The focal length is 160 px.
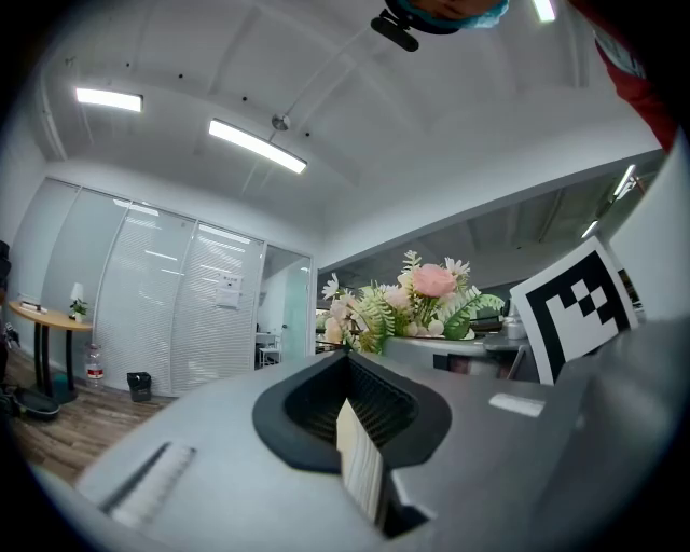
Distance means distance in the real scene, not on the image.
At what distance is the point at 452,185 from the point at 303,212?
8.797 feet

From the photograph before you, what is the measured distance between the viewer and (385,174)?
2.406 m

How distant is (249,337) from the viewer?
2.093 metres

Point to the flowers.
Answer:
[414,297]

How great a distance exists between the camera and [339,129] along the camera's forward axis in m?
2.001

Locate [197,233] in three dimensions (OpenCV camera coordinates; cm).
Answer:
(-209.9, -58.3, 182.4)

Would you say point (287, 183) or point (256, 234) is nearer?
point (256, 234)

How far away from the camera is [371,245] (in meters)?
2.367

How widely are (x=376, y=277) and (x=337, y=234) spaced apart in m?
5.270

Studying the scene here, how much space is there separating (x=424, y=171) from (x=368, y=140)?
3.510ft

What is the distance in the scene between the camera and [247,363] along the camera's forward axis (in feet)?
6.514

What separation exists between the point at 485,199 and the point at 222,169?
3.684 meters

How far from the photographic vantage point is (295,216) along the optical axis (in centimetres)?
306.4

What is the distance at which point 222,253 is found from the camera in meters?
2.046

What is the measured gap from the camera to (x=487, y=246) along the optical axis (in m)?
5.040

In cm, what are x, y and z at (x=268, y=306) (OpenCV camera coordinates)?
(-204.2, 88.4, 411.7)

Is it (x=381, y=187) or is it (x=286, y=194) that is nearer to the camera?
(x=381, y=187)
